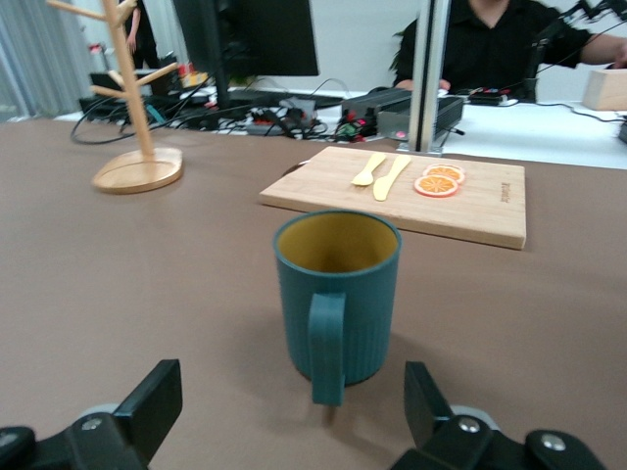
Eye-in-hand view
**Question:** Is point (50,89) nearer the camera than point (439,278), or is it the reverse?
**Answer:** Point (439,278), I think.

**Question:** Which one is closer up, point (535,158) or point (10,272)?
**Answer:** It's point (10,272).

**Question:** how far away is point (535,158) from point (492,318)
Report lengths in inches.
**Answer:** Roughly 19.8 inches.

**Question:** i need the depth for point (492,318)
Report lengths in inches.
**Answer:** About 12.3 inches.

**Question:** How far away does point (118,26) sit from the point where this was shot? Report lengths in inches.
**Answer:** Looks like 24.1 inches.

**Question:** Depth reading at point (7,305)? Report lengths in inches.
**Answer:** Looks like 13.7 inches.

**Question:** Point (10,272) from point (7,305), distance? Report lengths in inches.
**Answer:** roughly 2.7 inches

**Question:** Based on this photo, what's the distance between point (50,89) and point (118,26)? Report lengths in inches.
**Answer:** It comes to 30.9 inches.

